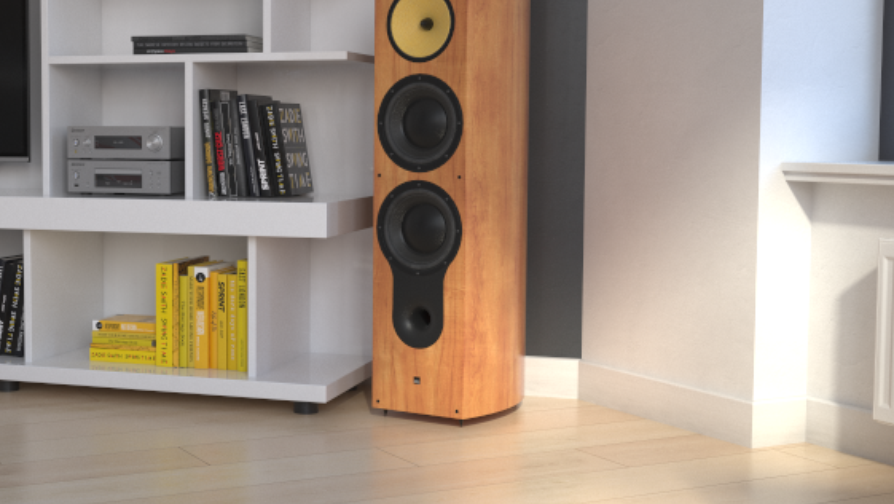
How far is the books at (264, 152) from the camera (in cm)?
353.9
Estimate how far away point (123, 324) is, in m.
3.620
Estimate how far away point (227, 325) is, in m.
3.518
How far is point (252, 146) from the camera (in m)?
3.523
